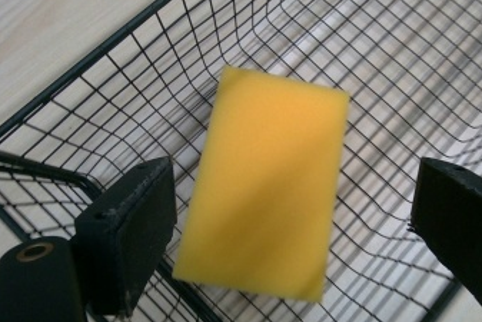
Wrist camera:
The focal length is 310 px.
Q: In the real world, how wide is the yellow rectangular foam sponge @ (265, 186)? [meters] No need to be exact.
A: 0.07 meters
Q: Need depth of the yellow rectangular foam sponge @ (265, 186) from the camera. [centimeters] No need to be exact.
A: 15 centimeters
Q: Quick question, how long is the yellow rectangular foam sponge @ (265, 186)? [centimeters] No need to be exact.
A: 10 centimeters
